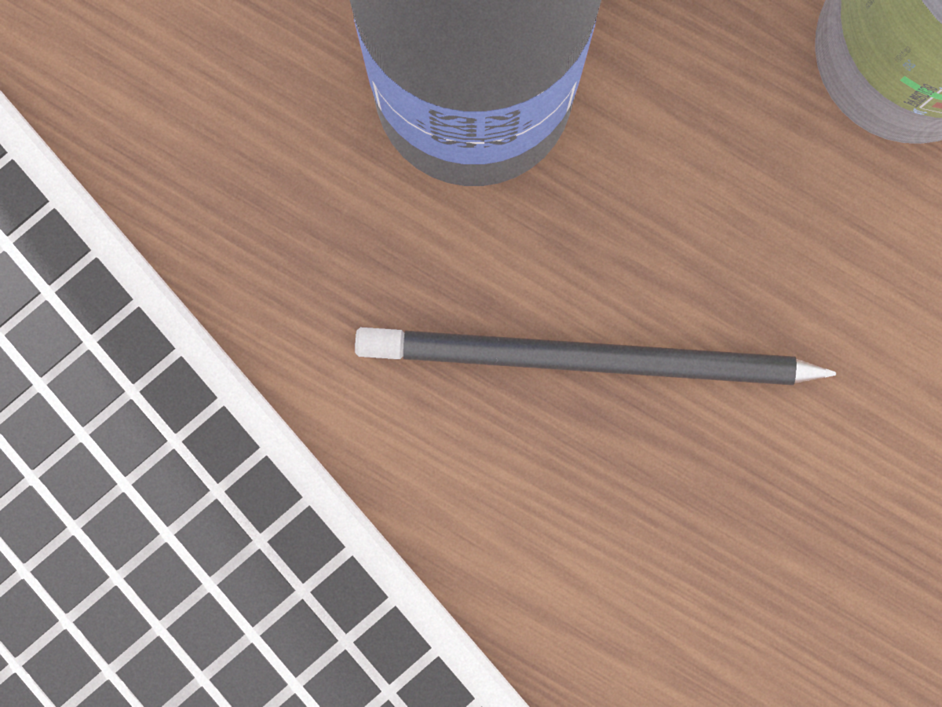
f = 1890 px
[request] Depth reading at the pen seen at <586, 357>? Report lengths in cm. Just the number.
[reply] 55.6
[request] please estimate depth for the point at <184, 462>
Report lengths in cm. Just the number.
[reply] 54.6
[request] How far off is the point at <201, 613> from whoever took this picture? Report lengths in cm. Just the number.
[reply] 54.3
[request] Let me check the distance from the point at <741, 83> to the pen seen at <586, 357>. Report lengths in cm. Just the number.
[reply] 9.6
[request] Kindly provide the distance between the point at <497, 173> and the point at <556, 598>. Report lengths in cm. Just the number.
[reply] 12.6
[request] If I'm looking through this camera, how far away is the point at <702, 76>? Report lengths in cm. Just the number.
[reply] 57.1
